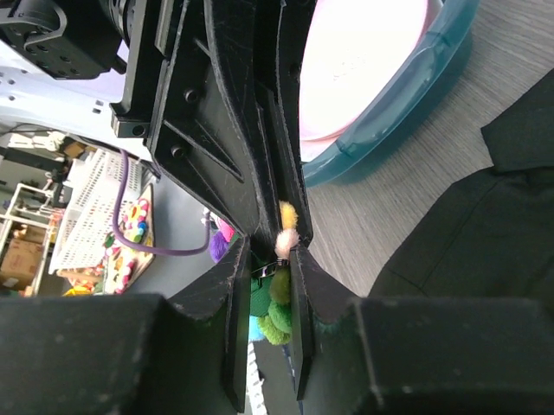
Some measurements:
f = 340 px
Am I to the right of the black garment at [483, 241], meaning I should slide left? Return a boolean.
false
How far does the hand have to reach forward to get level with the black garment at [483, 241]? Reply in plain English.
Along where the gripper points, the separation between its tips and the black garment at [483, 241] is 5 cm.
